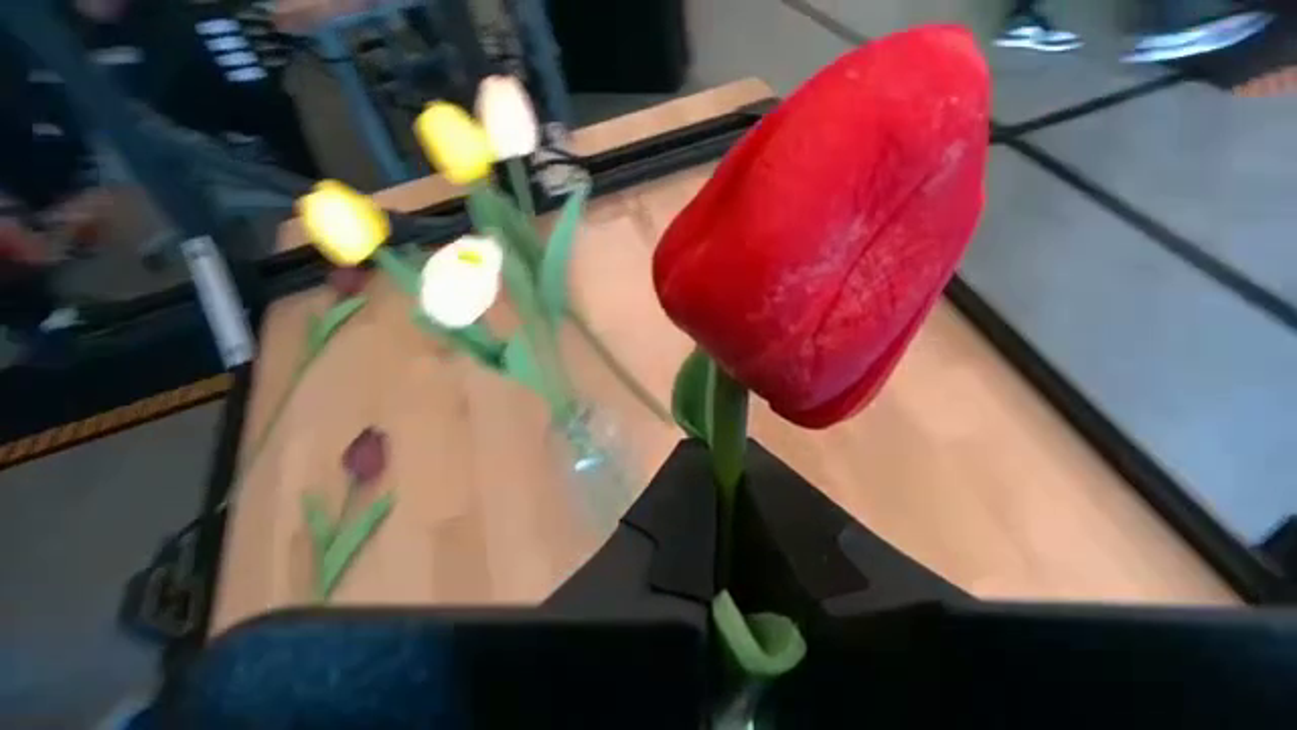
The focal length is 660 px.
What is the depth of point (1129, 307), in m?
1.596
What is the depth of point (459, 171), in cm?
36.7
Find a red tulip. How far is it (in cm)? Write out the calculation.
Location: (835, 224)
Edges: (726, 368), (979, 49)
Size in pixels = sqrt((979 - 726)^2 + (368 - 49)^2) = 407 px
True size: about 5.2 cm
Depth = focal length * true size / size in pixels = 660 * 5.2 / 407 = 8.4 cm
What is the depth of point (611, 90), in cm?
280.9
